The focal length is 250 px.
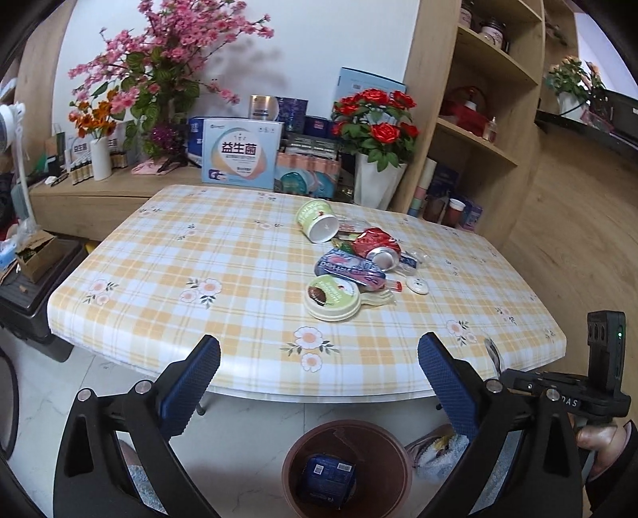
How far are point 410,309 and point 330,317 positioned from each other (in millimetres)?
163

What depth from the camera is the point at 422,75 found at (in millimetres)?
627

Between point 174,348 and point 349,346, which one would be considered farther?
point 349,346

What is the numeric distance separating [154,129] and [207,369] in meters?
1.114

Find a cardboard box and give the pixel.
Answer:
(32,255)

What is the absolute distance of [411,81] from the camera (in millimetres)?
721

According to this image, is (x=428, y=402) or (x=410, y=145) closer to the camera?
(x=410, y=145)

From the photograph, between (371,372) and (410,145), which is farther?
(410,145)

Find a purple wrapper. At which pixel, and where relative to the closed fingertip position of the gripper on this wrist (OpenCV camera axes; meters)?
(349,269), offset (0.056, -0.027, 0.292)

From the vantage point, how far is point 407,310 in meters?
0.406

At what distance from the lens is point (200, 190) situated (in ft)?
2.165

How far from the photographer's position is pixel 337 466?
1.644 feet

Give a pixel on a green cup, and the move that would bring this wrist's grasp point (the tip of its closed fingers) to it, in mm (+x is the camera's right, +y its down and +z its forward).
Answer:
(317,219), offset (1, -124, 348)

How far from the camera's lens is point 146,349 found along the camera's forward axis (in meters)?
0.252

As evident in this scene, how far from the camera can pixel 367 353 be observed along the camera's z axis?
318mm

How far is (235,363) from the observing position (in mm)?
272

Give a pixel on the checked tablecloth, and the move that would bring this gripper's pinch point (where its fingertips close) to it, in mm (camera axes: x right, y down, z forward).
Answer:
(199,279), offset (-192, -11, 238)

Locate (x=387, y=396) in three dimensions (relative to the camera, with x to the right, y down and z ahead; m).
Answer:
(0.095, 0.179, 0.289)

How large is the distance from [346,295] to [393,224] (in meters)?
0.418

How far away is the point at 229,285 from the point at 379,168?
517 millimetres

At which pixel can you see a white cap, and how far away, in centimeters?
[417,285], 44.8 centimeters

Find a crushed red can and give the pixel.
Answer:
[377, 247]

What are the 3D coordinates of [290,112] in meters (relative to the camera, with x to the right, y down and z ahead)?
(-0.096, -0.553, 0.765)
